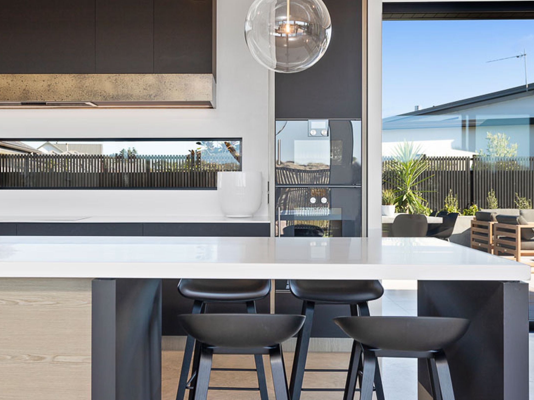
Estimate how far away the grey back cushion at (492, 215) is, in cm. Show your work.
Endpoints: (474, 215), (520, 215)
Actual size ≈ 33.9 cm
Size in pixels = 520 − 474 = 46 px
Focal length ≈ 540 px
Depth = focal length × actual size ÷ size in pixels = 540 × 33.9 ÷ 46 = 398.0 cm
